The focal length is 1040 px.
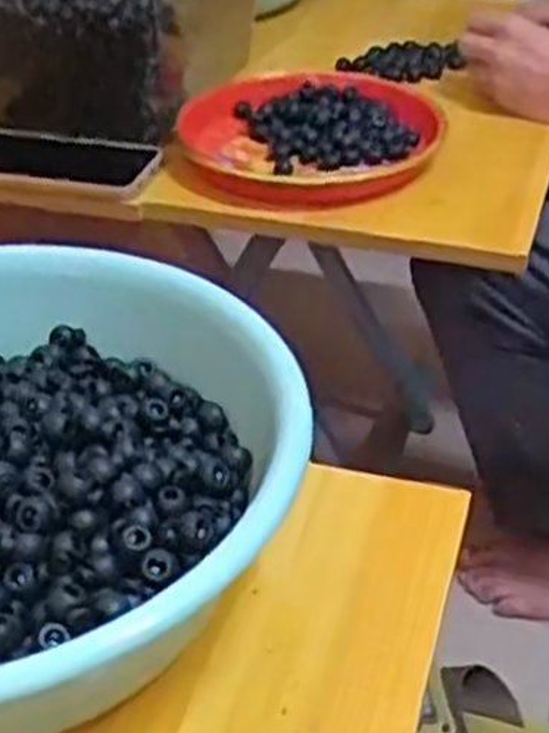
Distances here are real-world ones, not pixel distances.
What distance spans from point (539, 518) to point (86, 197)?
566 millimetres

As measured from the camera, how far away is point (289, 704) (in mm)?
444

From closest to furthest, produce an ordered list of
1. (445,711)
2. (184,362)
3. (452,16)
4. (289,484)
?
(289,484)
(184,362)
(445,711)
(452,16)

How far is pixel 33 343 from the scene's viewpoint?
0.571 metres

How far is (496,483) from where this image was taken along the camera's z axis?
3.462 feet

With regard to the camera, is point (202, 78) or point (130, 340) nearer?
point (130, 340)

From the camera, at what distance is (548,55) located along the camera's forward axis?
2.913 ft

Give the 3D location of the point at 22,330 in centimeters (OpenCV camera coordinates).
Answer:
(-13.7, -1.9, 56.6)

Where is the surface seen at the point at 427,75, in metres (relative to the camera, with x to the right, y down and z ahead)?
(0.142, -0.268, 0.990)

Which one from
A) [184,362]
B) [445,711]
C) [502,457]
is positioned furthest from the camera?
[502,457]

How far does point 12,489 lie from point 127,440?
5.9 cm

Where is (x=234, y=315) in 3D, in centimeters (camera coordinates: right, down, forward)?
(-2.0, -2.5, 51.6)

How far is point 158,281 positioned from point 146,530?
0.504 feet

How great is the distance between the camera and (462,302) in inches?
35.40

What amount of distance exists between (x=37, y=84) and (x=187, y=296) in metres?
0.420

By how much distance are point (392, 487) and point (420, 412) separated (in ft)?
2.451

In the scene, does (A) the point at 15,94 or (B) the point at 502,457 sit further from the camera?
(B) the point at 502,457

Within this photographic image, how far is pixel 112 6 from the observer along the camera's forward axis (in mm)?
799

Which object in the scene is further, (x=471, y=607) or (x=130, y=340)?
(x=471, y=607)

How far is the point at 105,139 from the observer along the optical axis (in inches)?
33.85

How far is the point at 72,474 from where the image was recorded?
1.450 feet

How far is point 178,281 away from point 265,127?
0.377 meters

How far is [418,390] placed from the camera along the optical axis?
1292 mm
